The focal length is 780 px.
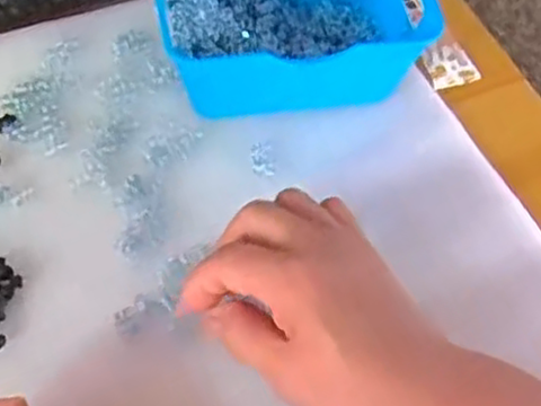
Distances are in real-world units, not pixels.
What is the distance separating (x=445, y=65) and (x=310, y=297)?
0.238 metres

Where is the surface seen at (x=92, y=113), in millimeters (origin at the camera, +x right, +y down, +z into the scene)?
(-102, -52, 449)

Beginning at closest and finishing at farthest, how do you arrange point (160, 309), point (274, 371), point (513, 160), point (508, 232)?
point (274, 371)
point (160, 309)
point (508, 232)
point (513, 160)

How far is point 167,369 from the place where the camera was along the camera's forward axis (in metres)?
0.381

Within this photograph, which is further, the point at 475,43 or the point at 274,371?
the point at 475,43

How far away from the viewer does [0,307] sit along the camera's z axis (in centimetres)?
38.5

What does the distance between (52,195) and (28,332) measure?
3.01 inches

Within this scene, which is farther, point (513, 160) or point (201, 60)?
point (513, 160)

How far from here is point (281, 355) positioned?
332 mm

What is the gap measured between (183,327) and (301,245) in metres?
0.085

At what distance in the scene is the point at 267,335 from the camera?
0.337 meters

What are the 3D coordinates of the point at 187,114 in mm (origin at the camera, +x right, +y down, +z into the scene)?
(-48, -52, 455)

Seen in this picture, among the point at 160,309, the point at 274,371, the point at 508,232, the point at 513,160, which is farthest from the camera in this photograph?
the point at 513,160

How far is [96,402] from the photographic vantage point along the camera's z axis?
37.1 cm

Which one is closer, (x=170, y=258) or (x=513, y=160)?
(x=170, y=258)

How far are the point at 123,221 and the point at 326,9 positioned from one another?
0.634ft

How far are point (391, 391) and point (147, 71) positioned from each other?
248 mm

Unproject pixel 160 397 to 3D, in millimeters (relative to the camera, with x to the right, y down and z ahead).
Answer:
(-52, 93, 375)

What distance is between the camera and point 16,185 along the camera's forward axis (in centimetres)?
42.1

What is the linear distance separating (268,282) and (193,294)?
0.049 metres

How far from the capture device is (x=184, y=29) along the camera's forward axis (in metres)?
0.423

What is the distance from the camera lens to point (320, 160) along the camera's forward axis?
1.472ft

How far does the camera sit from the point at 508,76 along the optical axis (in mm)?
498
